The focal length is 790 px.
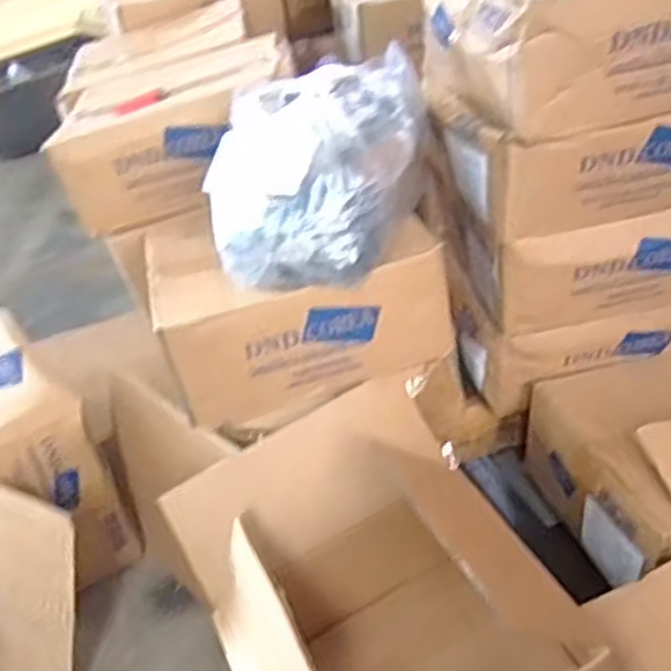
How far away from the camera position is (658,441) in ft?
2.745

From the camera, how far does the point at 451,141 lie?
0.921m

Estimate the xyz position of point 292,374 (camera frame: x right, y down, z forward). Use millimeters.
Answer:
(-48, 44, 885)

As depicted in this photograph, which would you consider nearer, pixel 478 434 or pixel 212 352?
pixel 212 352

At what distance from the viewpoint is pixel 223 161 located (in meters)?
0.841

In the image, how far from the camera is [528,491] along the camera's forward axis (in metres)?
1.037

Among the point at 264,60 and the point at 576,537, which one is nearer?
the point at 576,537

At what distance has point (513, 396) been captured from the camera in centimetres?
100.6

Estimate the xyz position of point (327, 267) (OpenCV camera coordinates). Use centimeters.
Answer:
(-0.7, -6.8, 80.8)

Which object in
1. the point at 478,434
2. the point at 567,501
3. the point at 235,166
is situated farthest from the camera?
the point at 478,434

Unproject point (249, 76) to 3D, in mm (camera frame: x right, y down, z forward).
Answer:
(-122, -365, 1148)

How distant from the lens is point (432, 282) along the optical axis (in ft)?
2.878

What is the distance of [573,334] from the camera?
3.159 feet

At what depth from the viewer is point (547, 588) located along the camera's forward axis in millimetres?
747

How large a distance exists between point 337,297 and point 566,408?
0.301m

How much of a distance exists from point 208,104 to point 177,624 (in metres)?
0.706

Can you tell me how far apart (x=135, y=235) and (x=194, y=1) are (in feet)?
2.226

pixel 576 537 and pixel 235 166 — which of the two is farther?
pixel 576 537

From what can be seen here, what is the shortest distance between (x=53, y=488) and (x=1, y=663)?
0.710ft

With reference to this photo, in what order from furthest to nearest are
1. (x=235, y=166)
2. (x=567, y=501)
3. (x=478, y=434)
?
(x=478, y=434) > (x=567, y=501) > (x=235, y=166)

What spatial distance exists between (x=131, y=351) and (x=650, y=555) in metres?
0.703

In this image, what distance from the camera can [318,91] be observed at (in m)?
0.865

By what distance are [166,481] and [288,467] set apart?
0.937 feet
